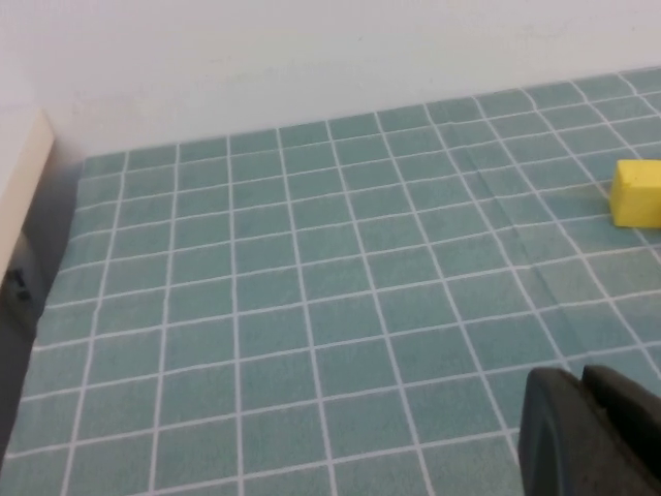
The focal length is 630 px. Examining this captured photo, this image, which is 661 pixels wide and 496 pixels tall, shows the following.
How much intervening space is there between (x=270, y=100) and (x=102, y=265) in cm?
22.6

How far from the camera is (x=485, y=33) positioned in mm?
589

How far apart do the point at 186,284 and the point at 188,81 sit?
0.220 m

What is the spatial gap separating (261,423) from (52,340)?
0.166 metres

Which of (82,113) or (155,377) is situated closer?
(155,377)

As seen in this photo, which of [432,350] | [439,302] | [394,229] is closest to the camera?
[432,350]

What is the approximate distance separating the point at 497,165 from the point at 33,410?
0.389 metres

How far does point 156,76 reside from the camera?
0.571 meters

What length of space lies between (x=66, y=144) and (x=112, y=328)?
0.822ft

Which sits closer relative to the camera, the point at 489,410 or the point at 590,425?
the point at 590,425

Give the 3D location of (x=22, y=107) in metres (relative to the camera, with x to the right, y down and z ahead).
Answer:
(-0.280, -0.133, 0.573)

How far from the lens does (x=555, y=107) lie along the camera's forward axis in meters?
0.591

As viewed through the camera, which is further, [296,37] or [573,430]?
[296,37]

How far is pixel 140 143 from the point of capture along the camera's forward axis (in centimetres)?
60.7

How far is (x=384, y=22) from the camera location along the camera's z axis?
22.41 inches

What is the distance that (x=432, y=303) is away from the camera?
1.364ft

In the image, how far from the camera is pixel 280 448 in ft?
1.133

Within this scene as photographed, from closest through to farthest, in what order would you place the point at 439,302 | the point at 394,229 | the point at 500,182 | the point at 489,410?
the point at 489,410, the point at 439,302, the point at 394,229, the point at 500,182

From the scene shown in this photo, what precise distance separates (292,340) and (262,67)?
28.9cm

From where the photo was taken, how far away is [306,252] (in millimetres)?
467

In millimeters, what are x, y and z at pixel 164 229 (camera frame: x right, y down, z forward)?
(-135, -20, 506)

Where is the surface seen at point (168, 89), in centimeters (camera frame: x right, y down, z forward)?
(-15.0, -15.2, 57.9)

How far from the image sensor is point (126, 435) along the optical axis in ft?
1.187
